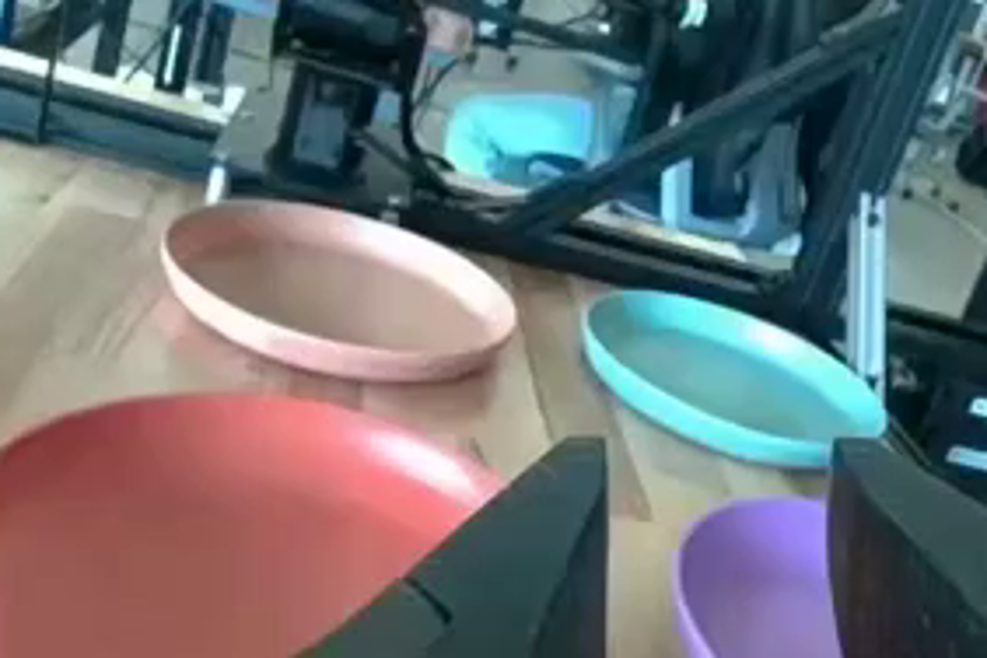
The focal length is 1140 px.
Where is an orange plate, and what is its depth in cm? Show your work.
Position in the image: (337, 295)
Endpoints: (166, 251), (505, 335)
Apparent span = sqrt((505 - 166)**2 + (335 - 251)**2) = 349 px
Real span ~ 18.3 cm
Distance from the camera = focal length * real span / apparent span = 1140 * 18.3 / 349 = 59.8 cm
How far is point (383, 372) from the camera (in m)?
0.542
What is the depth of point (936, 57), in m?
0.770
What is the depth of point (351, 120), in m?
0.724
